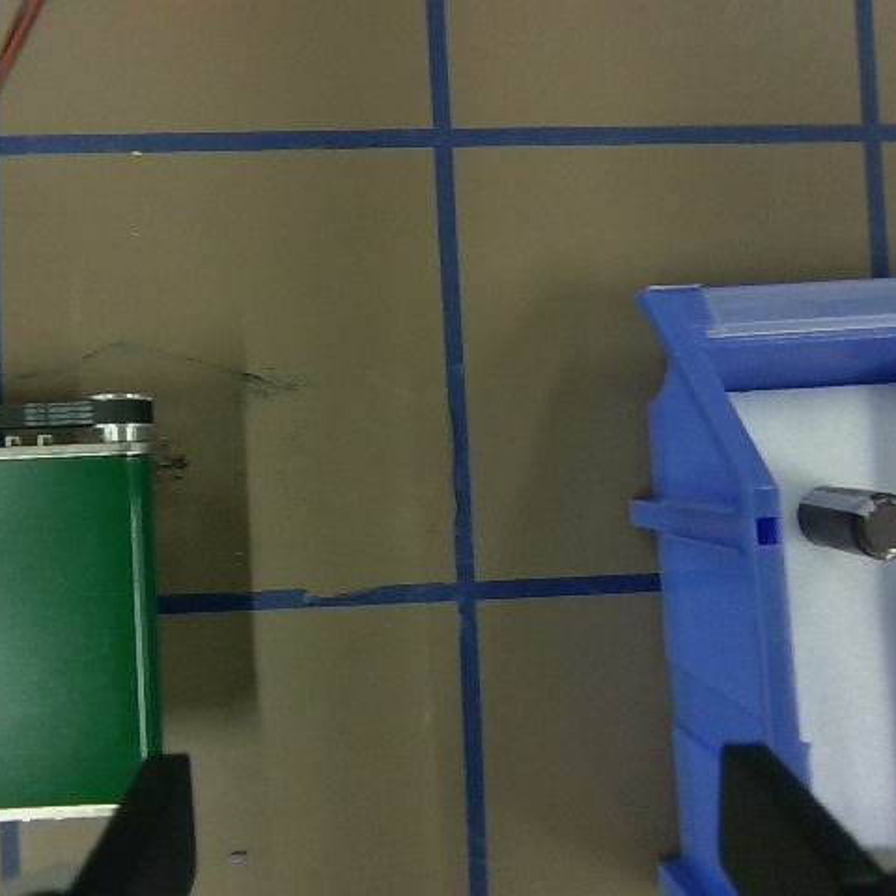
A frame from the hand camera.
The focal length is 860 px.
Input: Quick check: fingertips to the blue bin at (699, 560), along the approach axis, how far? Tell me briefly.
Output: 23.5 centimetres more.
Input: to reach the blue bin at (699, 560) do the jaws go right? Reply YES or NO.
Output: YES
